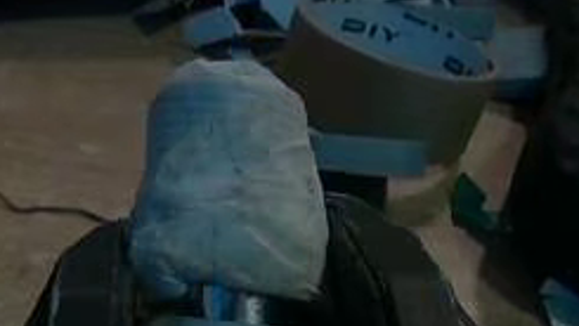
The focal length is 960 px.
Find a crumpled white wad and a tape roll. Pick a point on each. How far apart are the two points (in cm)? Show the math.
Crumpled white wad: pixel (225, 175), depth ≈ 9.7 cm
Tape roll: pixel (381, 79), depth ≈ 30.5 cm
Gap in the image plane ≈ 6.6 cm
Depth gap = 30.5 - 9.7 = 20.8 cm
Straight-line distance = sqrt(gap in the image plane^2 + depth gap^2) = sqrt(6.6^2 + 20.8^2) = 21.8 cm
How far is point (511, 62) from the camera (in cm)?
38.6
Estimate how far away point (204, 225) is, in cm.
9.3
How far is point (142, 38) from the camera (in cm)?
40.6
